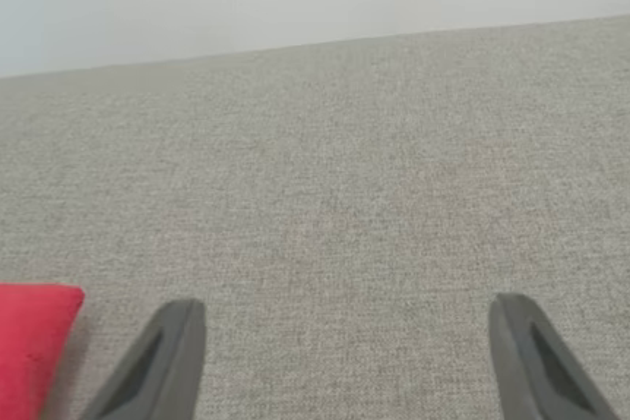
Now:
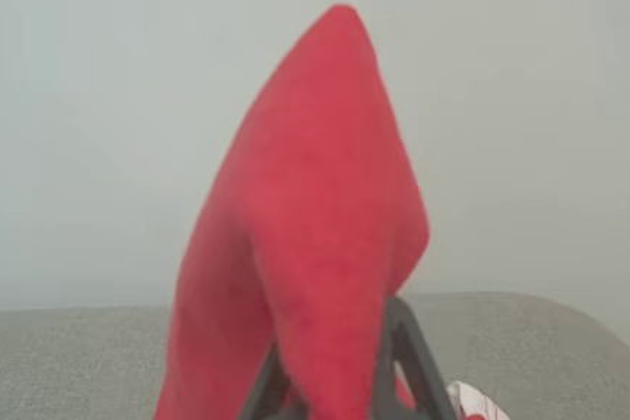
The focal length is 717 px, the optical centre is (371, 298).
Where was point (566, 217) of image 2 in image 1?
out of view
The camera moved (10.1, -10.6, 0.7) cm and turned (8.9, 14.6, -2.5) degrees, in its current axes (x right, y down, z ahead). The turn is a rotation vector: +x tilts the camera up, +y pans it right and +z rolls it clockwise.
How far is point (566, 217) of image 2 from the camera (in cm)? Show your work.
In image 1: out of view, so can't triangulate
Estimated depth ≈ 61.3 cm
